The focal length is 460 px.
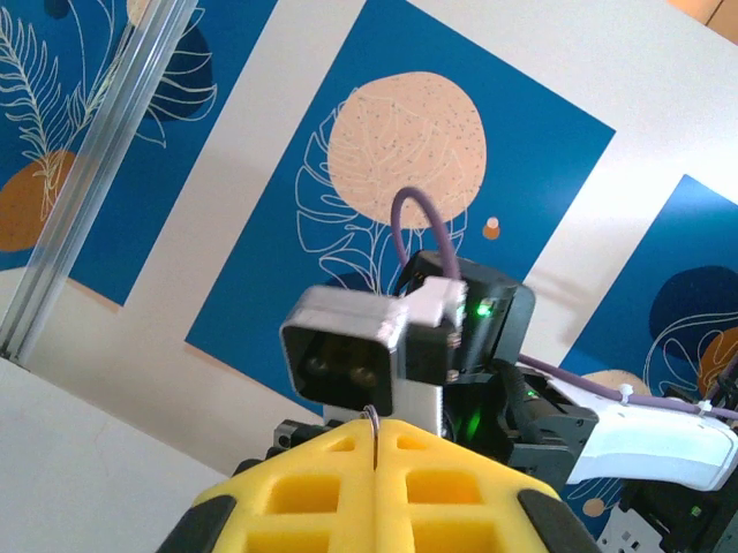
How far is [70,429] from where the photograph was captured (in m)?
0.609

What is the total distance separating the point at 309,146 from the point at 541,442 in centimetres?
54.6

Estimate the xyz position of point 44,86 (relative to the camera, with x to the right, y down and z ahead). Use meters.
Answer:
(-0.386, -0.224, 0.532)

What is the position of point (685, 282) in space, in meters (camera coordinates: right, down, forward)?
(0.493, 0.011, 0.701)

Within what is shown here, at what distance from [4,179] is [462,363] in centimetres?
60.4

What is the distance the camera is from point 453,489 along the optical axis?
0.237 feet

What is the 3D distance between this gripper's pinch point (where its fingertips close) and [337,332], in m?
0.059

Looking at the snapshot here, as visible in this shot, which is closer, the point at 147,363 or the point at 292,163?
the point at 292,163

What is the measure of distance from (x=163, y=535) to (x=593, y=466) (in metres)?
0.497

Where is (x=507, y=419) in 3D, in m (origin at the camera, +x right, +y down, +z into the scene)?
(0.081, 0.085, 0.266)

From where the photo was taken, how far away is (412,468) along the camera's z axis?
7.1 centimetres

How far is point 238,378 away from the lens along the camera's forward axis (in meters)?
0.732

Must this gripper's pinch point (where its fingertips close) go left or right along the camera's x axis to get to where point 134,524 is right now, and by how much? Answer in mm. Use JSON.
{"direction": "left", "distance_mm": 279}

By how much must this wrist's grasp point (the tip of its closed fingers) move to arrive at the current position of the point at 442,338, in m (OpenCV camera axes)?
(0.023, -0.014, 0.058)

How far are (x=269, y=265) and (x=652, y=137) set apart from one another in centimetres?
61.1

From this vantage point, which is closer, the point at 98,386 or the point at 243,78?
the point at 243,78

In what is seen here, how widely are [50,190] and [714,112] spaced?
38.23 inches

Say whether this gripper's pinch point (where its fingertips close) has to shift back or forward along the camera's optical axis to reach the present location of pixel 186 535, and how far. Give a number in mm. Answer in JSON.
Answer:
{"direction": "back", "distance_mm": 38}

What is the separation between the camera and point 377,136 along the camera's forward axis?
677mm

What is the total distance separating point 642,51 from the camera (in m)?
0.656

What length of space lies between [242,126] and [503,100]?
1.278 ft

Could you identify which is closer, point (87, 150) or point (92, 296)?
point (87, 150)

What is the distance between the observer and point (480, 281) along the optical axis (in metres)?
0.234

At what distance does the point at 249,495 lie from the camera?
6.3 cm

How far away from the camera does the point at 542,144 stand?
2.216ft
